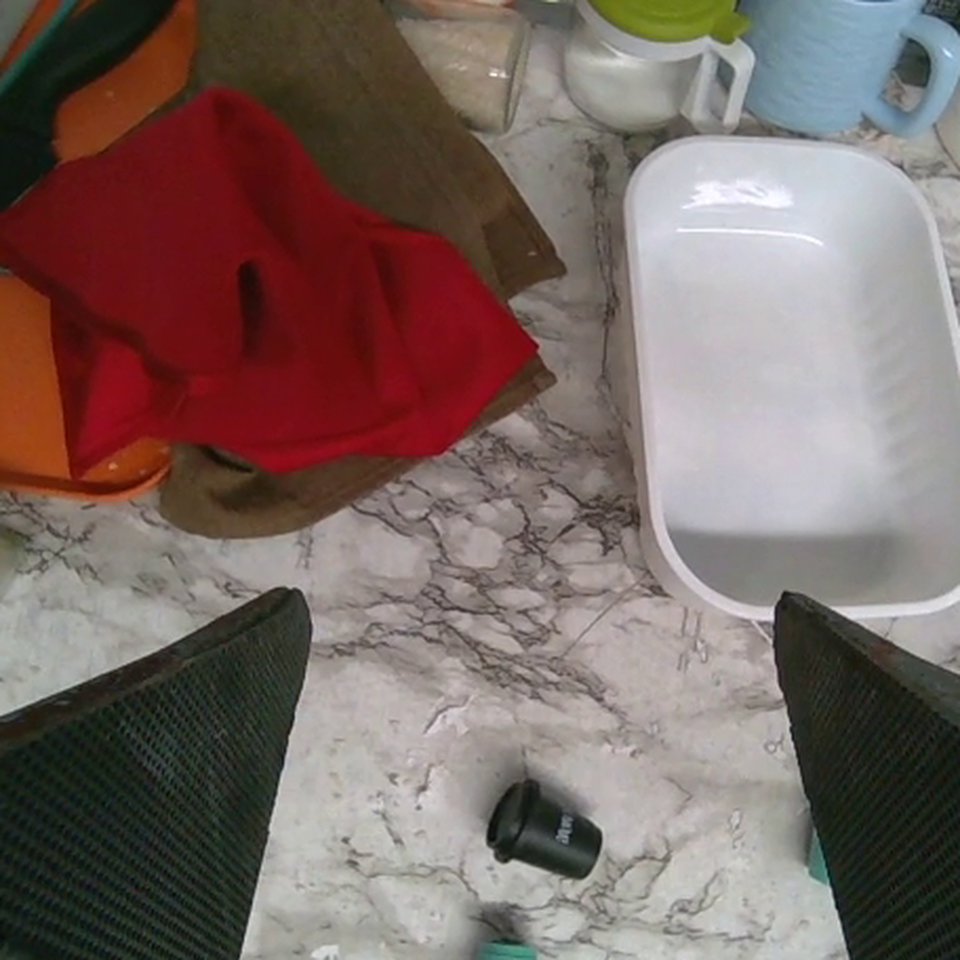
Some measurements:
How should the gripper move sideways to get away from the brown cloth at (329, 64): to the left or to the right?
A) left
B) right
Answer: B
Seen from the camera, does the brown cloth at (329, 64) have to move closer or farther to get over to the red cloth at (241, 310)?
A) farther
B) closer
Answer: B
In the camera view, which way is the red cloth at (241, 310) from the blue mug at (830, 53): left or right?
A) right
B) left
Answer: B
